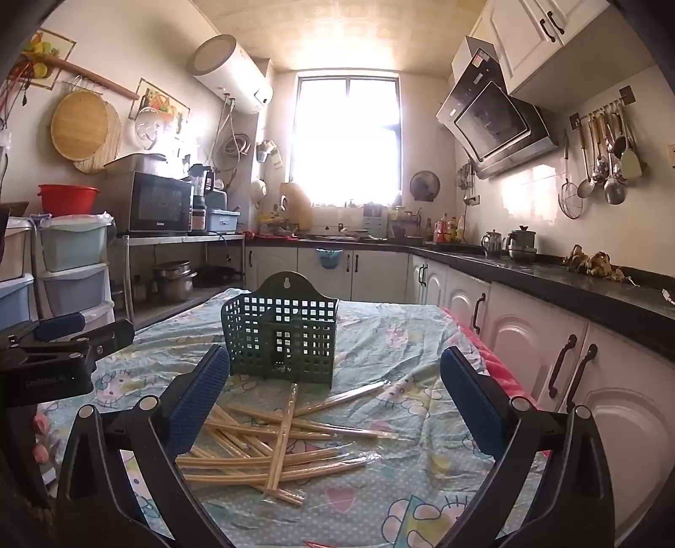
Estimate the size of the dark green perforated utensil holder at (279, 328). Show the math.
Actual span ~ 17.6 cm
Opposite edges: (272, 377), (285, 271)
Apparent span = sqrt((285 - 272)**2 + (377 - 271)**2) = 107 px
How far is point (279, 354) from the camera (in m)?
0.38
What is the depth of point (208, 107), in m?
1.63
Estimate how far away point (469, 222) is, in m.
1.97
